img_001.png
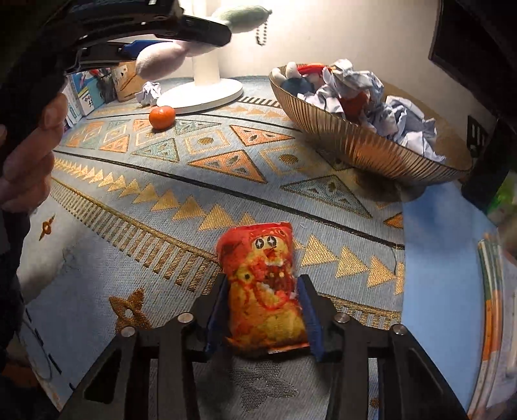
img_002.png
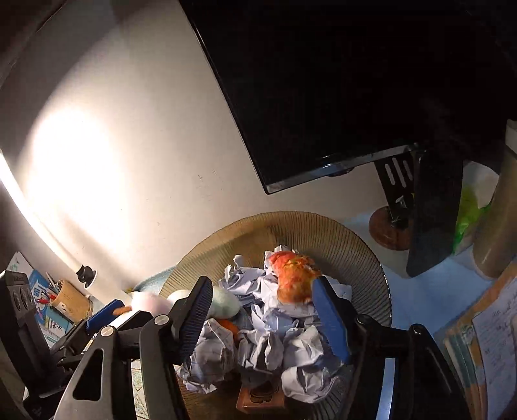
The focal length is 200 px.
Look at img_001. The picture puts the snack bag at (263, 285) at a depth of 10.4 centimetres.
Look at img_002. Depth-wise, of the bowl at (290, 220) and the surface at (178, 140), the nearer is the surface at (178, 140).
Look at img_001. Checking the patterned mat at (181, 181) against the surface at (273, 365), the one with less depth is the surface at (273, 365).
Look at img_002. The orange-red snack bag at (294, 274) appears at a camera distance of 16.3 centimetres.
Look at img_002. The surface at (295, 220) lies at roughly 25.4 centimetres from the camera.
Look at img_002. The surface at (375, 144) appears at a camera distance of 11.8 centimetres.
